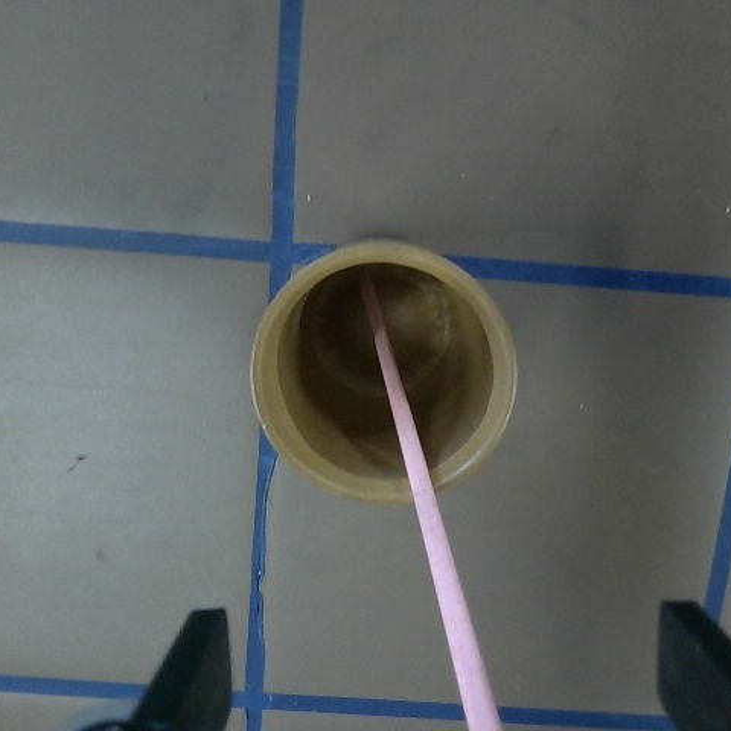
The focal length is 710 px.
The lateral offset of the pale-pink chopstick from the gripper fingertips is 0.008 metres right.
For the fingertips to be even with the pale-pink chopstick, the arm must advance 0.020 metres.
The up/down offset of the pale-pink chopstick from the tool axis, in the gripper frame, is 0.016 metres down.
